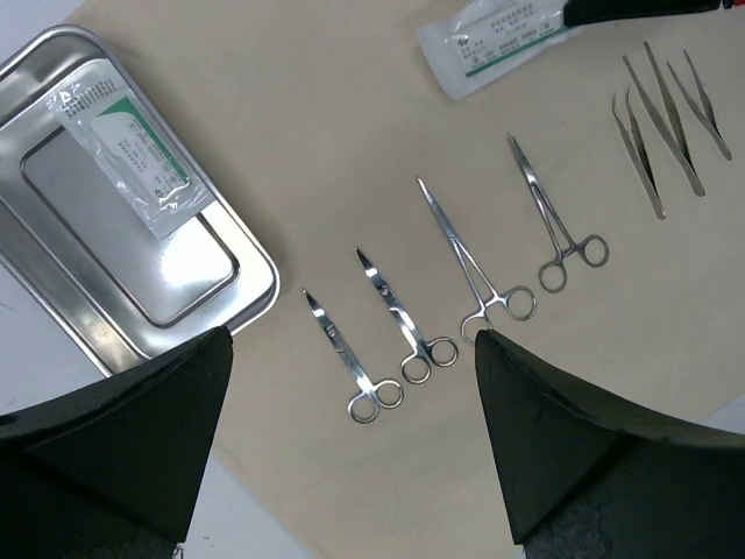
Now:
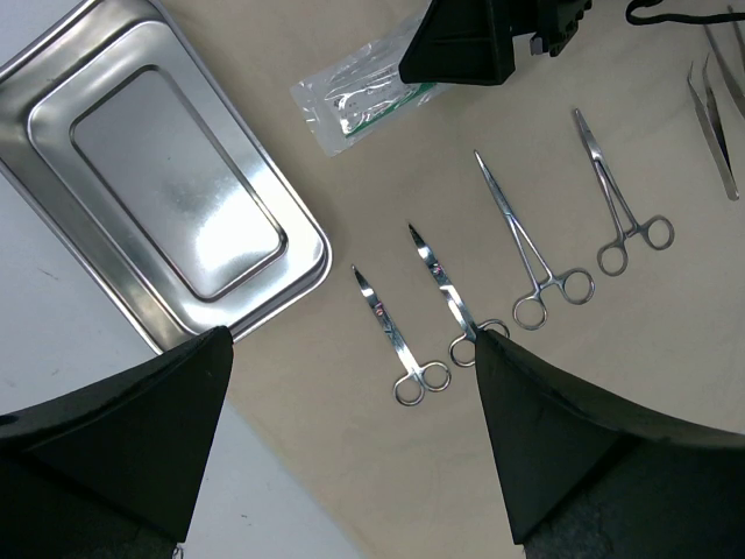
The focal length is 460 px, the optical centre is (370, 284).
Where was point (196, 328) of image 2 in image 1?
[151, 354]
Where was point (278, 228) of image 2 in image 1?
[231, 255]
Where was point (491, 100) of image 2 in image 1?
[430, 129]
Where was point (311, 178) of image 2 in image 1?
[260, 206]
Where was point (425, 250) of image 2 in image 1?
[373, 272]
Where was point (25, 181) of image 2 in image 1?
out of view
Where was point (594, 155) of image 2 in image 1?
[530, 179]
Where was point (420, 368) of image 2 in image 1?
[374, 386]
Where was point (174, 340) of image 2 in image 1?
[129, 367]
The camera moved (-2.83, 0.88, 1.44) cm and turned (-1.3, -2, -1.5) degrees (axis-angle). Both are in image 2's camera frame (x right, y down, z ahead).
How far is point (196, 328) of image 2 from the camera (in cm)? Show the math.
Match in image 1: (151, 354)
Lens distortion: small
Without the rotation = (151, 354) rotated by (1.3, 2, 1.5) degrees = (169, 337)
Disparity in x = 169 - 196 = -27 px
Pixels from centre = 169 - 370 = -201 px
Depth = (focal length * move right - pixels from centre * move ahead) / disparity = (460 * (-2.83) - (-201) * 1.44) / (-27) = (-1301.8 - (-289.44)) / (-27) = -1012.36 / (-27) = 37.5 cm
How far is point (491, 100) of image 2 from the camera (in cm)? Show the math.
Match in image 1: (430, 129)
Lens distortion: small
Without the rotation = (430, 129) rotated by (1.3, 2, 1.5) degrees = (451, 118)
Disparity in x = 451 - 491 = -40 px
Pixels from centre = 451 - 370 = 81 px
Depth = (focal length * move right - pixels from centre * move ahead) / disparity = (460 * (-2.83) - 81 * 1.44) / (-40) = (-1301.8 - 116.64) / (-40) = -1418.44 / (-40) = 35.5 cm
